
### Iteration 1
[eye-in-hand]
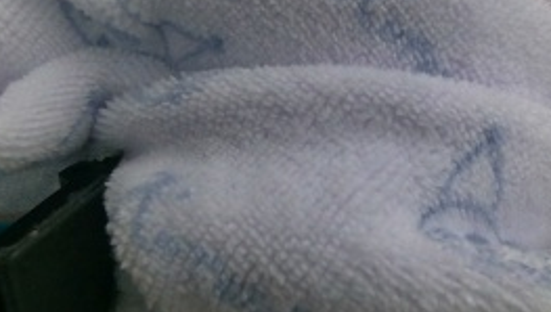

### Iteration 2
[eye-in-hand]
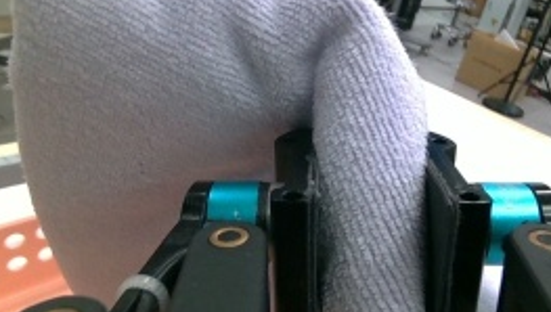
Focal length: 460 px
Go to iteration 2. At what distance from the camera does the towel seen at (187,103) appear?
About 0.093 m
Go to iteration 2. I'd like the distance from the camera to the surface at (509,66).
About 2.812 m
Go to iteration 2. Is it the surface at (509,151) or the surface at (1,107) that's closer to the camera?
The surface at (509,151)
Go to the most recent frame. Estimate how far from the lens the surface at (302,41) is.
About 0.088 m
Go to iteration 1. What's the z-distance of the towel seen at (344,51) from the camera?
About 0.069 m
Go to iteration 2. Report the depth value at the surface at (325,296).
About 0.080 m
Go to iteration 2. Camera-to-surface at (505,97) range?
About 2.828 m
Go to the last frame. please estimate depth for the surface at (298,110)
About 0.092 m
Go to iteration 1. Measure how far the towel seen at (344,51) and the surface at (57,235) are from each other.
About 0.049 m
